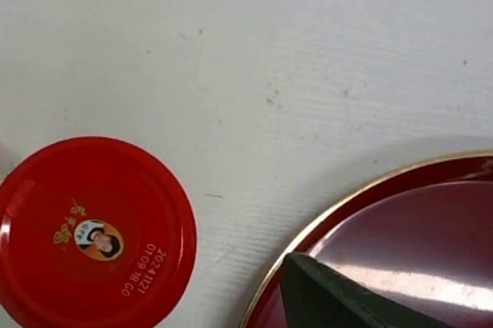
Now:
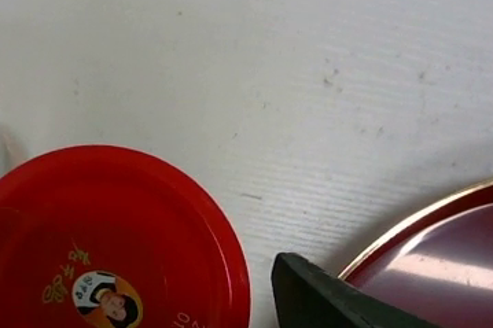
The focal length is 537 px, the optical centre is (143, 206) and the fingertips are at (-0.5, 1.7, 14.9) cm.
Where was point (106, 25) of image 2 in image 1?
[90, 64]
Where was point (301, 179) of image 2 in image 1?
[253, 179]
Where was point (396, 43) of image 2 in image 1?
[323, 68]
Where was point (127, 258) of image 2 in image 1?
[112, 210]
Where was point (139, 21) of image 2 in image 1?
[116, 59]
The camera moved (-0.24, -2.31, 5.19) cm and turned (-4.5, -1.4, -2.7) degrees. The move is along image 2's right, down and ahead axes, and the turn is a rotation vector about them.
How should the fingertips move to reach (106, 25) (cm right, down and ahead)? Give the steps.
Match in image 1: (90, 64)
Lens distortion: small
Without the rotation = (90, 64) rotated by (4.5, 1.4, 2.7) degrees = (110, 16)
Disparity in y = 16 - 25 = -9 px, too small to triangulate
Depth ≈ 25.9 cm
Right of the camera = (x - centre x) × depth / focal length = (106 - 143) × 25.9 / 537 = -1.8 cm
Down from the camera = (y - centre y) × depth / focal length = (25 - 206) × 25.9 / 537 = -8.7 cm
Offset = (right, down, depth) - fingertips = (-1.8, -8.7, 25.9) - (-0.5, 1.7, 14.9) = (-1.3, -10.4, 11.0) cm
Between the fingers? no
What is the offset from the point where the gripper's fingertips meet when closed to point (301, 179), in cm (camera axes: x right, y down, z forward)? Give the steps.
Match in image 1: (253, 179)
Lens distortion: small
Without the rotation = (253, 179) rotated by (4.5, 1.4, 2.7) degrees = (270, 142)
Disparity in y = 142 - 179 = -37 px
Pixels from centre = 142 - 206 = -64 px
Depth = (focal length × move down - pixels from centre × move ahead) / disparity = (537 × (-2.31) - (-64) × 5.19) / (-37) = (-1240.47 - (-332.16)) / (-37) = -908.31 / (-37) = 24.5 cm
Right of the camera = (x - centre x) × depth / focal length = (301 - 143) × 24.5 / 537 = 7.2 cm
Down from the camera = (y - centre y) × depth / focal length = (179 - 206) × 24.5 / 537 = -1.2 cm
Offset = (right, down, depth) - fingertips = (7.2, -1.2, 24.5) - (-0.5, 1.7, 14.9) = (7.7, -2.9, 9.6) cm
Between the fingers? no
